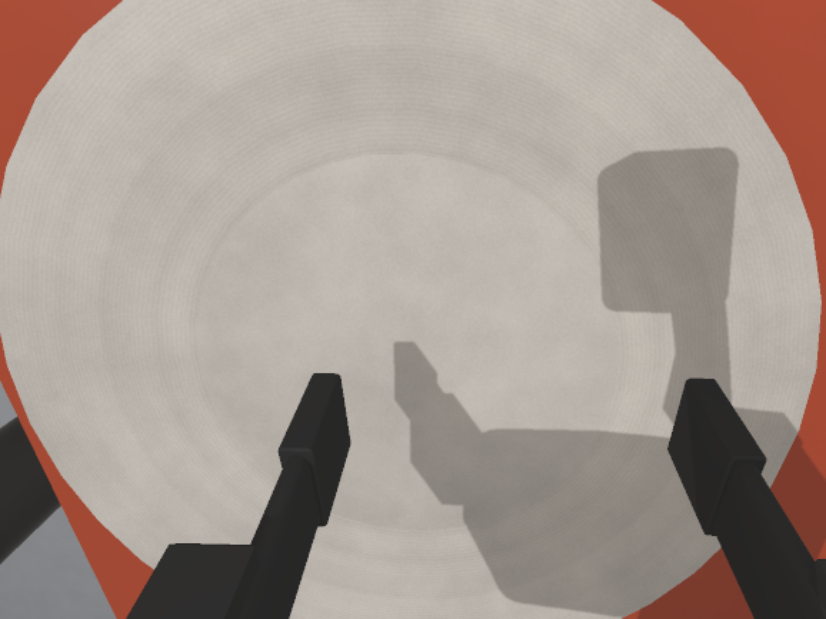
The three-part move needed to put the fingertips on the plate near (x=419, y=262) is 0.029 m left, 0.021 m up and 0.052 m forward.
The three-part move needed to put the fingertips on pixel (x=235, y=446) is 0.106 m left, 0.057 m down and 0.041 m forward.
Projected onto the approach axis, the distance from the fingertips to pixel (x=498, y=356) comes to 0.046 m.
